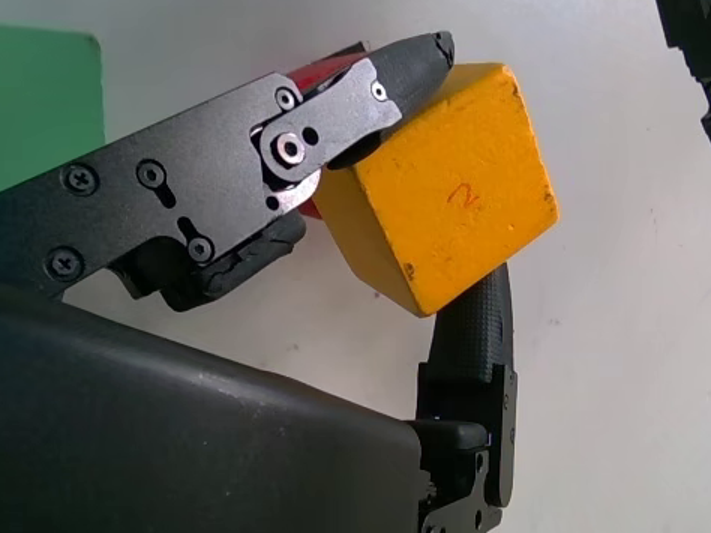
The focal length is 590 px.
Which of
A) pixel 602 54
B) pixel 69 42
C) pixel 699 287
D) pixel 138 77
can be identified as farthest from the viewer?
pixel 699 287

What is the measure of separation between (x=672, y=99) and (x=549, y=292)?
0.151 m

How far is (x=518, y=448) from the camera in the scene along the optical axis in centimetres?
36.2

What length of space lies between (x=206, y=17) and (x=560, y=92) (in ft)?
0.638

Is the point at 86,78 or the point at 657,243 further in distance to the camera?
the point at 657,243

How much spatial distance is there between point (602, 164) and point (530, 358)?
0.124m

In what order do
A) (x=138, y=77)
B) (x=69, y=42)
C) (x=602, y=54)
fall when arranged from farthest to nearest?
(x=602, y=54) > (x=138, y=77) > (x=69, y=42)

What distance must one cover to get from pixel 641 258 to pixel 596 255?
0.046m

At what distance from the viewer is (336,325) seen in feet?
0.914

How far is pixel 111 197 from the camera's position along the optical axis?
78 millimetres

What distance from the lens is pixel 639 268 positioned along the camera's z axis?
38.7 cm

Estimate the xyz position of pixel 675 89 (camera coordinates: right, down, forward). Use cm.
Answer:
(20.4, -11.3, 37.0)

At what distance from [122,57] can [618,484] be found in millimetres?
424

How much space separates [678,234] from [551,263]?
0.125m

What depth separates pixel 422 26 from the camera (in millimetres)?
271

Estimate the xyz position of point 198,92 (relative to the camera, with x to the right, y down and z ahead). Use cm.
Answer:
(-6.0, -6.6, 22.7)

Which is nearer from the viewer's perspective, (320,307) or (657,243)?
(320,307)

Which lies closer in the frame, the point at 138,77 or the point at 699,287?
the point at 138,77

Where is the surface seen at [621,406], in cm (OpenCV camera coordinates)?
(18.9, 9.9, 40.9)

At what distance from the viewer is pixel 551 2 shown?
1.005 feet

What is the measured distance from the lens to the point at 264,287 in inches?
10.09

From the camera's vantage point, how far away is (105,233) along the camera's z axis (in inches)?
3.03

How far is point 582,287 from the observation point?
0.363 metres
